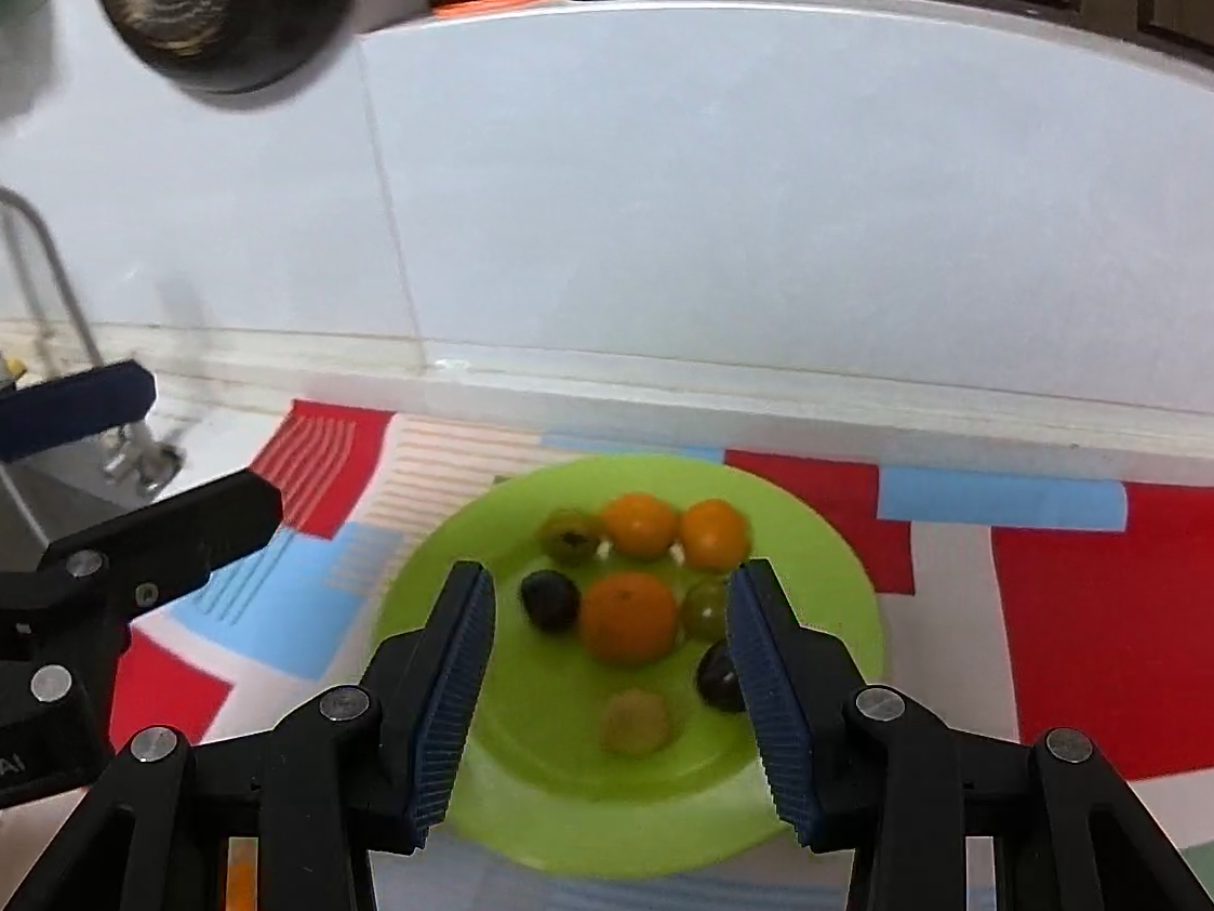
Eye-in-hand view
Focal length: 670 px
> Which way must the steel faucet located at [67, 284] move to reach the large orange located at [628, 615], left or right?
right
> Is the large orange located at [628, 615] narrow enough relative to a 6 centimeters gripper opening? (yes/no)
yes
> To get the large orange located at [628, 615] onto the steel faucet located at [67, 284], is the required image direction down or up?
up
